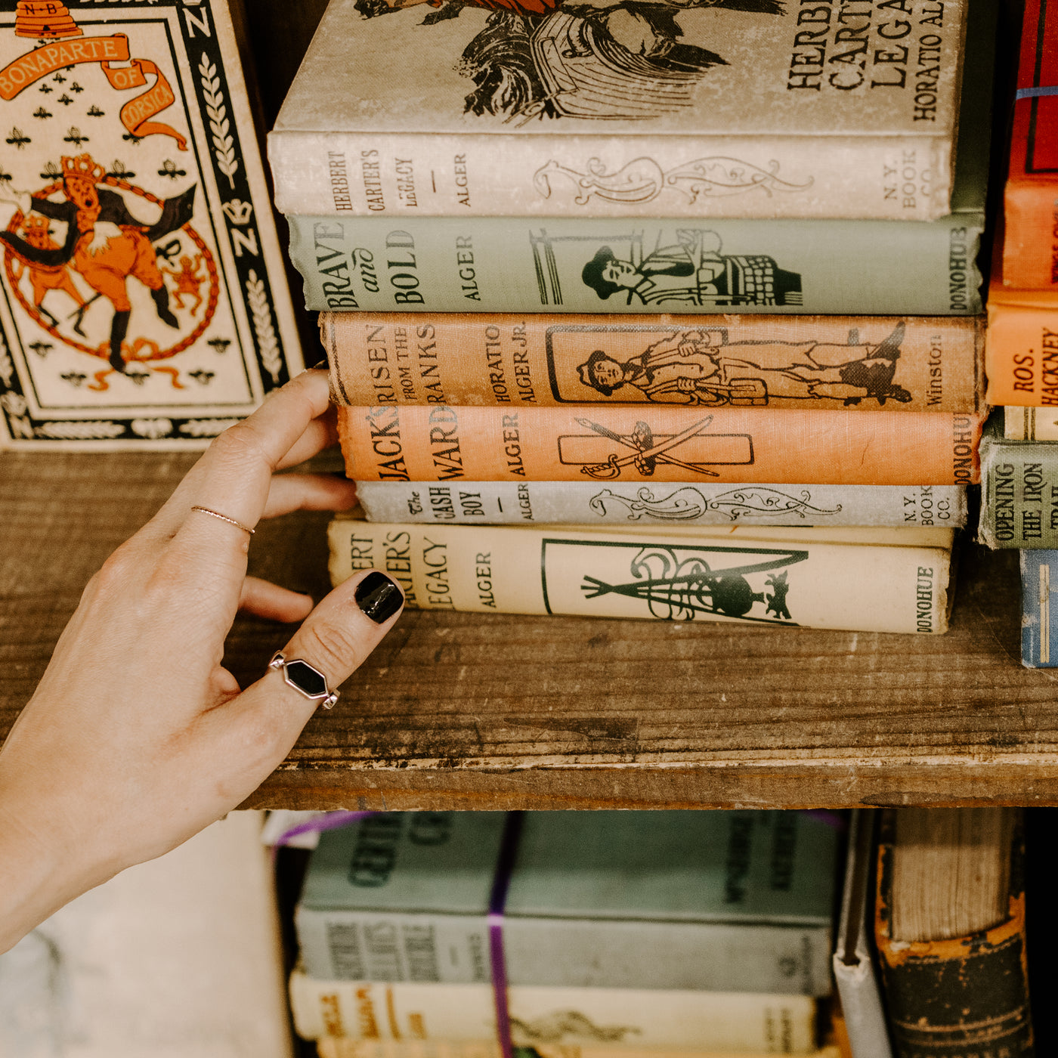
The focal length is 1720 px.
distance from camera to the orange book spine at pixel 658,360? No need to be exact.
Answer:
about 47 cm
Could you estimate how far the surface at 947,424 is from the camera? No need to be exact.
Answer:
about 46 cm
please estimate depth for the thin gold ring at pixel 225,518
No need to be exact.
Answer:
about 48 cm
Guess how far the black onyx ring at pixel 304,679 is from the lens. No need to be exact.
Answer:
about 47 cm
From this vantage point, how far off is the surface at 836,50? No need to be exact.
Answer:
about 44 cm
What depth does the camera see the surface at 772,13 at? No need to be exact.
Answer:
about 46 cm
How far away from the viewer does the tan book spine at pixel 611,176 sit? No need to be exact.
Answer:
about 44 cm
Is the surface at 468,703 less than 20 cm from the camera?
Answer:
no
